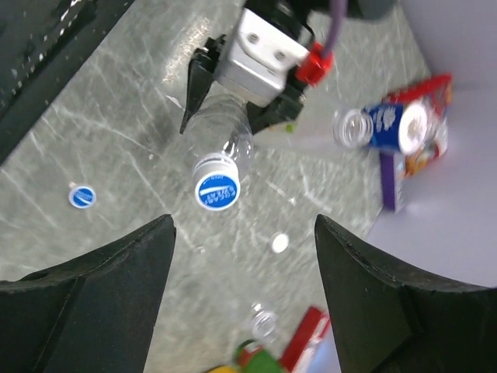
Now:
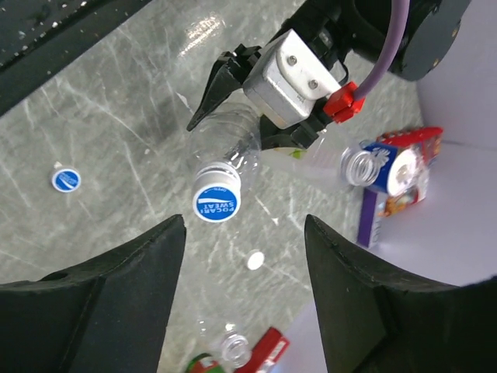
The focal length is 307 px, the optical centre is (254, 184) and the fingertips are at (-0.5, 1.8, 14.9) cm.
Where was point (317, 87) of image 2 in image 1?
[284, 57]
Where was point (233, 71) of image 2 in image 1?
[205, 64]
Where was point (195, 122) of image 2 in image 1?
[185, 122]
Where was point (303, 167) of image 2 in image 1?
[298, 140]
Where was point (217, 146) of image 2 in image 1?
[208, 139]
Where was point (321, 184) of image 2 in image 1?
[323, 154]
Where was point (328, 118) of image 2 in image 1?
[303, 83]
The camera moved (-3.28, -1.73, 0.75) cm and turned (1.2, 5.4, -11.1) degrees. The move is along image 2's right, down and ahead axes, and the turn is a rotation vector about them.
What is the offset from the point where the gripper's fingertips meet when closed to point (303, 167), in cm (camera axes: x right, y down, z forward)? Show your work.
Same point in image 1: (298, 140)
Lens distortion: small
Corrected for the turn = (298, 140) rotated by (-1.2, -5.4, 11.1) degrees = (276, 153)
Disparity in x = 276 − 303 = -27 px
Pixels from centre = 276 − 254 = 22 px
Depth = (focal length × move right − pixels from centre × move ahead) ÷ disparity = (307 × (-3.28) − 22 × 0.75) ÷ (-27) = (-1006.96 − 16.5) ÷ (-27) = -1023.46 ÷ (-27) = 37.9 cm
Right of the camera = (x − centre x) × depth ÷ focal length = (303 − 254) × 37.9 ÷ 307 = 6.0 cm
Down from the camera = (y − centre y) × depth ÷ focal length = (167 − 184) × 37.9 ÷ 307 = -2.1 cm
Offset = (right, down, depth) − fingertips = (6.0, -2.1, 37.9) − (-0.5, 1.8, 14.9) = (6.5, -3.9, 23.0) cm
Would closing now pinch that exact spot? no
